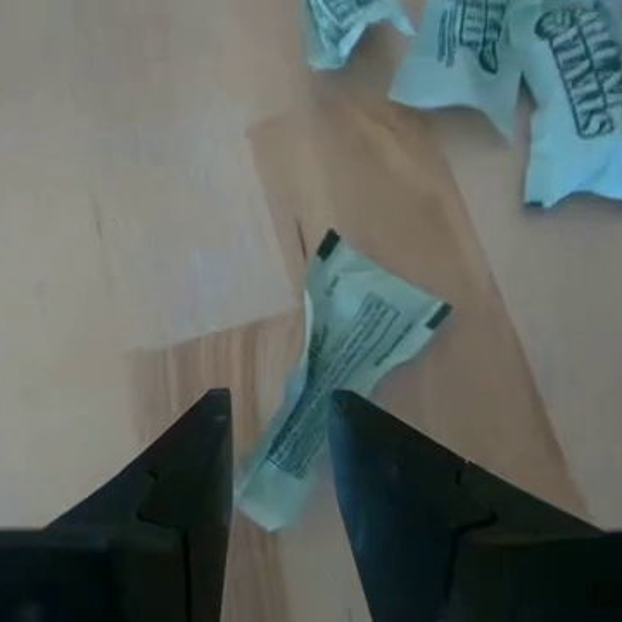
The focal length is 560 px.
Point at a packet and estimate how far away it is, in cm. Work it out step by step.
Location: (374, 317)
Edge pixels: (240, 508), (388, 273)
Size in pixels = √((388 - 240)² + (508 - 273)²) = 278 px
Physical size ≈ 6.1 cm
Depth = focal length · physical size / size in pixels = 560 · 6.1 / 278 = 12.3 cm
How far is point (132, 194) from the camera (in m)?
0.138
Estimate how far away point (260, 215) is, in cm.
13.3
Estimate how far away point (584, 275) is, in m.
0.122
